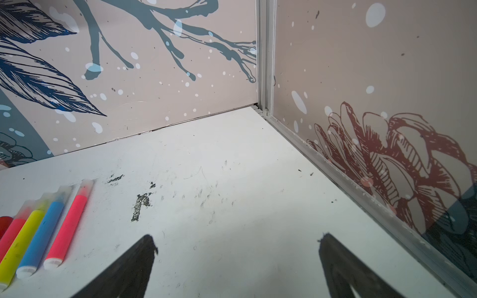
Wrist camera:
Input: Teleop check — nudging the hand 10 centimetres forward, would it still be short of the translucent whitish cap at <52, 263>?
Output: no
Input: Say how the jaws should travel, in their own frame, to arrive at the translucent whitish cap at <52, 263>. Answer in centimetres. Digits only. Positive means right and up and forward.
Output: (-21.1, -11.1, 5.5)
